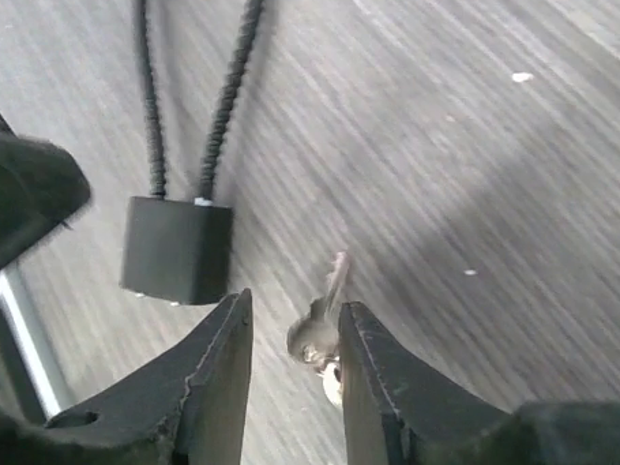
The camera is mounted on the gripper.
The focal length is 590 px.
Please compare the surface at (567,2) and the surface at (363,447) and say which is nearer to the camera.
Answer:
surface at (363,447)
Let me know the depth of the surface at (530,381). Give it in centimetres. No need to be exact.
Answer:
13
Give me the direct distance from the surface at (530,381) to the surface at (206,152). Give it in centimetres. No need to be exact.
Answer:
11
Estimate how far from the lens the surface at (235,371) is. Give it in centimetres. No need to be exact.
Answer:
11
